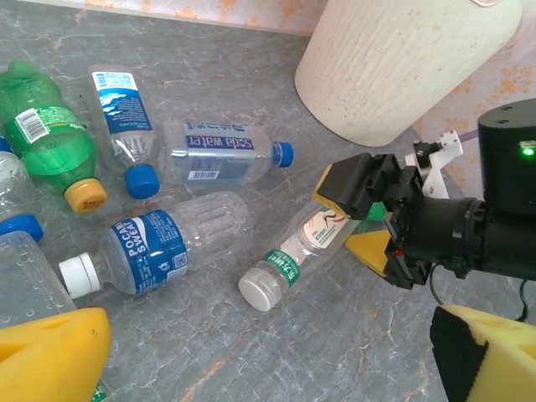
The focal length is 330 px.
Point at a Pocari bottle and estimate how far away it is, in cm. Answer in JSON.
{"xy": [149, 249], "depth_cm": 25.5}
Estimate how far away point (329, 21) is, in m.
0.474
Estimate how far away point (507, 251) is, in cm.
22.5
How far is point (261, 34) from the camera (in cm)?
62.6
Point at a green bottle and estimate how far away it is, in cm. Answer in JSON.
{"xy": [47, 136], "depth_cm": 27.6}
